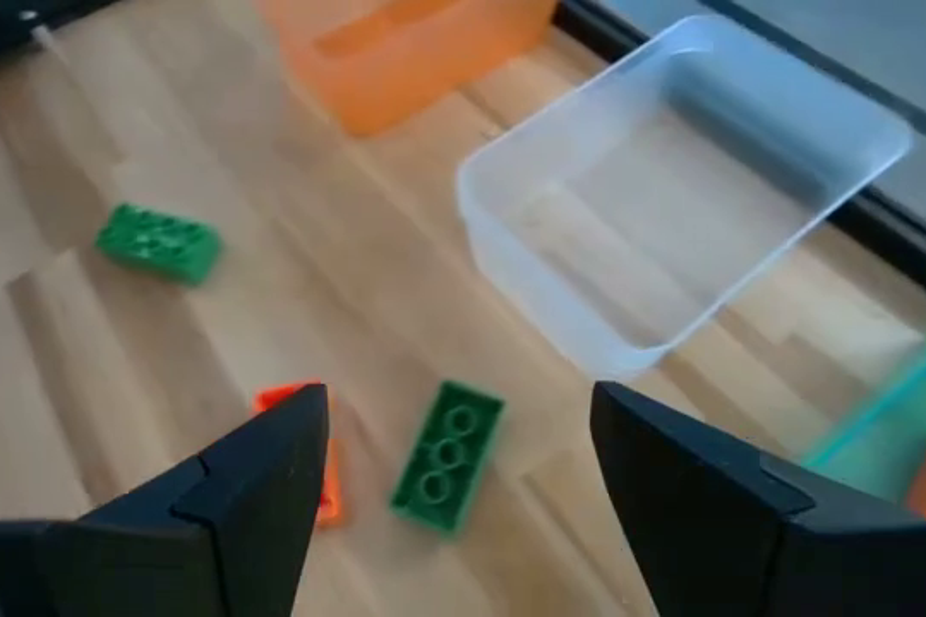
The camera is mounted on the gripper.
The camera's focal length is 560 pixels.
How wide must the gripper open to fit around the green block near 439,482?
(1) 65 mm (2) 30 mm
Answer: (2) 30 mm
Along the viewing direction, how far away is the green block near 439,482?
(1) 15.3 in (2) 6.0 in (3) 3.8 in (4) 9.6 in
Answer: (4) 9.6 in
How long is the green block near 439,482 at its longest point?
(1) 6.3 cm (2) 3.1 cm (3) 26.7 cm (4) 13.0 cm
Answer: (1) 6.3 cm
